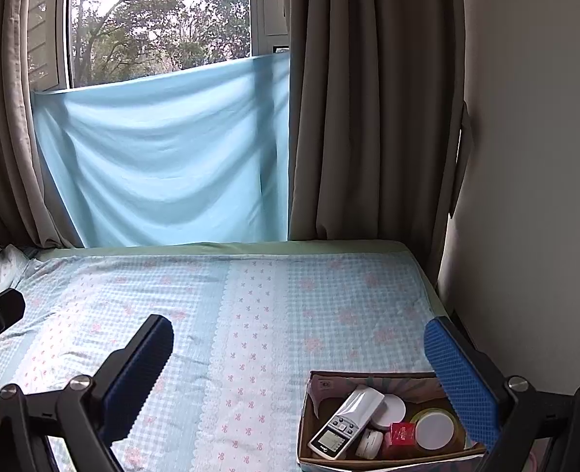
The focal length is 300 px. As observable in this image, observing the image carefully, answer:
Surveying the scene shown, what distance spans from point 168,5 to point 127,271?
1.00 meters

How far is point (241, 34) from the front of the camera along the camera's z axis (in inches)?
35.44

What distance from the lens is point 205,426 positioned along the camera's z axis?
19.30 inches

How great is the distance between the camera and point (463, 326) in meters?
0.85

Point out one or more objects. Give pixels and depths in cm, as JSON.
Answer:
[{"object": "small white jar", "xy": [369, 443], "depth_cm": 39.8}, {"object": "box", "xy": [330, 464], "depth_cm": 34.8}, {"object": "red packet", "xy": [402, 433], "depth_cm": 37.3}, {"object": "white remote", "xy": [347, 423], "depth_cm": 42.1}, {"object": "pale lid", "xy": [435, 426], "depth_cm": 38.2}, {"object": "white round lid", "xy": [391, 408], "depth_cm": 44.8}]

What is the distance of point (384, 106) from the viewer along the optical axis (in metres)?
0.83

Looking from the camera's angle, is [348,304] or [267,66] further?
[267,66]

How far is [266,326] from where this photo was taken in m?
0.71

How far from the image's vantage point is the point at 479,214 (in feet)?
2.51

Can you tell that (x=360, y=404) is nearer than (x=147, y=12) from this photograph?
Yes

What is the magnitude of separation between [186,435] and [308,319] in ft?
1.33

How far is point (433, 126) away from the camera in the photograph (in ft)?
2.65

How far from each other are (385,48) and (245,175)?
69.3 centimetres

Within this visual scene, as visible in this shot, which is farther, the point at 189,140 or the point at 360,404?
the point at 189,140

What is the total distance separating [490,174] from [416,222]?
0.35 meters

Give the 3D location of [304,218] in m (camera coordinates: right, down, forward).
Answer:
(0.051, -0.060, 1.035)

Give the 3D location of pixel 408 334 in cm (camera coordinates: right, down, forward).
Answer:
(28.5, 23.6, 65.2)

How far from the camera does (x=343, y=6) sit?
2.102ft
